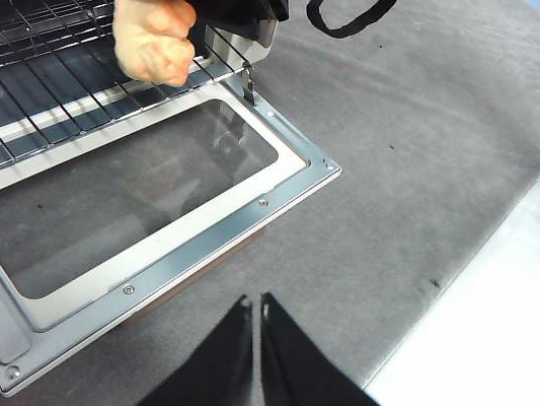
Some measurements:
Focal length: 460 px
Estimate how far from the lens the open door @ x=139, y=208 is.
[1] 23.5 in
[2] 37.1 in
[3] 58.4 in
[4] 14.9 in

[4]

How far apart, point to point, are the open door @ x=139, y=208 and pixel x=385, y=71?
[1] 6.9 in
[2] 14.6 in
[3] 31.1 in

[2]

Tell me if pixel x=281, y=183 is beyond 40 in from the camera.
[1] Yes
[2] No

[2]

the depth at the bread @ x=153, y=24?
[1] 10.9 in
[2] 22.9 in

[1]

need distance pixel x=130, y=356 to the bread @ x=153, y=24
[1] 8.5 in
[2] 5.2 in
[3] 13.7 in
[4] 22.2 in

[1]

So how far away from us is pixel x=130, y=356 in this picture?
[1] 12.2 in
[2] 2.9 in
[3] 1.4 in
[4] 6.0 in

[1]

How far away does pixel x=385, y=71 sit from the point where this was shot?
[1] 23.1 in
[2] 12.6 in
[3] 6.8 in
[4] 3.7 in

[1]

